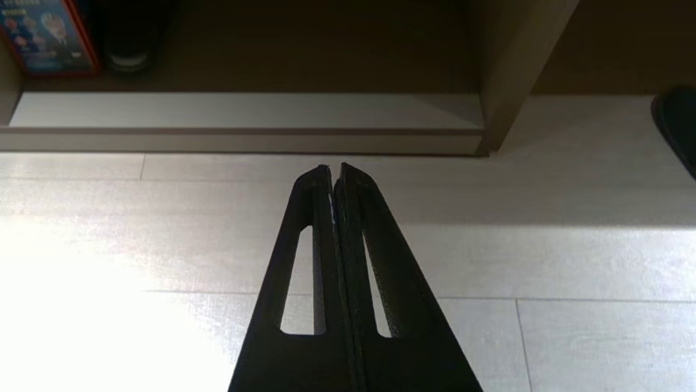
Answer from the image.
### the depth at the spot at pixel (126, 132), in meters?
0.822 m

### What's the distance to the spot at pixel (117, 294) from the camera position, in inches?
29.4 in

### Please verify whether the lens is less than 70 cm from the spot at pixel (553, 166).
no

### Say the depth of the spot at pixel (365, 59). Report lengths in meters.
0.901 m

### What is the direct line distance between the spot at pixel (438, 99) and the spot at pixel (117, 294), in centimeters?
59.0 cm

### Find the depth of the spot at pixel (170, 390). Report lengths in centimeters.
68.5 cm

